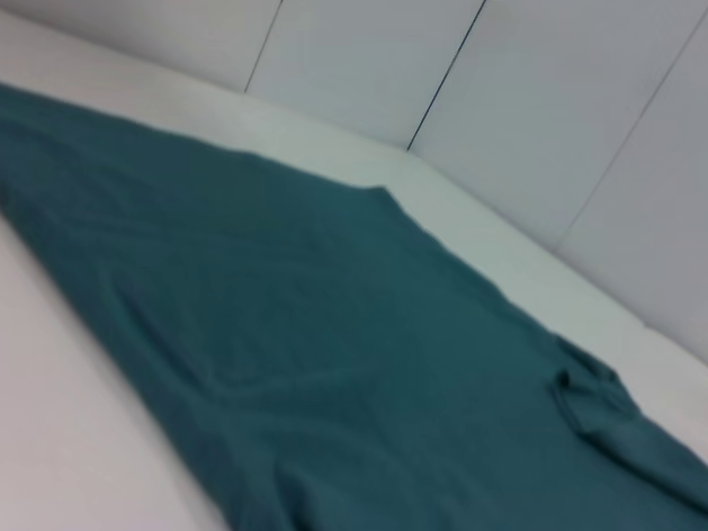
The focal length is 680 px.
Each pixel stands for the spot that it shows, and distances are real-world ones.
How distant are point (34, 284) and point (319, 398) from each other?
6.66 inches

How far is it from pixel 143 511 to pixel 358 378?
0.189m

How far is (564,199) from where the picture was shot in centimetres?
112.7

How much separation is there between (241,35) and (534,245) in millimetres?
571

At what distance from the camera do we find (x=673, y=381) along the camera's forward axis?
0.785 m

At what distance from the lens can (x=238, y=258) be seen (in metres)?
0.523

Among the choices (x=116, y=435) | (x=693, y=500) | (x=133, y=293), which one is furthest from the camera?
(x=693, y=500)

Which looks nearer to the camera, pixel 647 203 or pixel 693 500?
pixel 693 500

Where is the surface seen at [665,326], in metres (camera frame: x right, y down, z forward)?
(0.440, 0.087, 0.983)

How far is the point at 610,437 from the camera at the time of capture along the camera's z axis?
0.518 m

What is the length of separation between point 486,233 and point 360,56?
0.408m

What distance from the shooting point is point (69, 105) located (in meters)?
0.658

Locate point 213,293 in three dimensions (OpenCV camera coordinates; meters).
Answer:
(-0.093, 0.018, 0.454)

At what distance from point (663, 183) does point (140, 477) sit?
92.8 centimetres

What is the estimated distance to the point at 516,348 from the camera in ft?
2.061

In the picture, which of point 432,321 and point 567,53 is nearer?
point 432,321

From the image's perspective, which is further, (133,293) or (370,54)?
(370,54)

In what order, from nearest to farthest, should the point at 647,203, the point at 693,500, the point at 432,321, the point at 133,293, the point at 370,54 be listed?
the point at 133,293
the point at 693,500
the point at 432,321
the point at 647,203
the point at 370,54

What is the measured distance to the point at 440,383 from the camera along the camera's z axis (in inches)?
19.35

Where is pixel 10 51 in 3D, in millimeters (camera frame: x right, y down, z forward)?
(-365, -229, 734)

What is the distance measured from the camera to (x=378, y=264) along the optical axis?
66.1 centimetres

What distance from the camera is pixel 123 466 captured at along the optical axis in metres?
0.290

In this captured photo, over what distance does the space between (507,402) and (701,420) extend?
1.025 feet
